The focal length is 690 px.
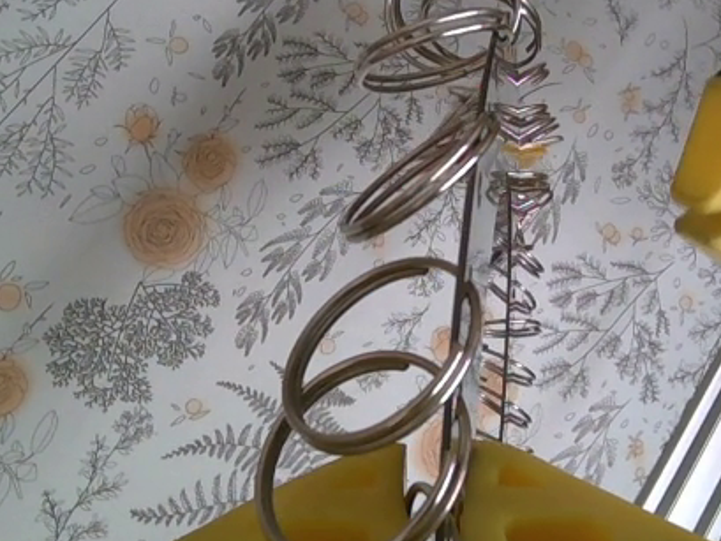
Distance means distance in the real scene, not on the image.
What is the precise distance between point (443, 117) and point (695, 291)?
197 mm

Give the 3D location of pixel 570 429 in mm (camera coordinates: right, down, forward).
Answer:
(123, 93, 399)

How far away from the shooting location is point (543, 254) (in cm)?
40.3

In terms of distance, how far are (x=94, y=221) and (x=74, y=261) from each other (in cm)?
2.2

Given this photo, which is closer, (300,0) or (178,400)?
(178,400)

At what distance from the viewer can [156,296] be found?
0.36 metres

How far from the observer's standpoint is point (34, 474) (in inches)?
13.50

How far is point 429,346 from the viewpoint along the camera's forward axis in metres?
0.38

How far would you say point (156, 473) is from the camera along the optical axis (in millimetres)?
353

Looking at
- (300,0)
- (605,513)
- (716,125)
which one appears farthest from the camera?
(300,0)

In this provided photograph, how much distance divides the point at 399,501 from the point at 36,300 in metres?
0.31

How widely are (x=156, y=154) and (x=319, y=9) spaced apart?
12.2 centimetres

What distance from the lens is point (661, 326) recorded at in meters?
0.42

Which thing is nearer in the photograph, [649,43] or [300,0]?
[300,0]

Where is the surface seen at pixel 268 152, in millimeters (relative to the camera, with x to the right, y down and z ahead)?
(-49, -64, 374)

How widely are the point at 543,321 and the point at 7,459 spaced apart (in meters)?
0.28

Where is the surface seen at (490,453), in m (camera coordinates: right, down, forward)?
(0.016, 0.023, 0.086)

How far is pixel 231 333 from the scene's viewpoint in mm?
365

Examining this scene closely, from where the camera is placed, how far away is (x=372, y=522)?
73mm

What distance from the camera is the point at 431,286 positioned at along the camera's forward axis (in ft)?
1.27

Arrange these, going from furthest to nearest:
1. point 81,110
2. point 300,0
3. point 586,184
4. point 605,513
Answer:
point 586,184 → point 300,0 → point 81,110 → point 605,513

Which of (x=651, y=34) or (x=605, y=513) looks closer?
(x=605, y=513)

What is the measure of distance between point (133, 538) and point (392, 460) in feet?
1.00
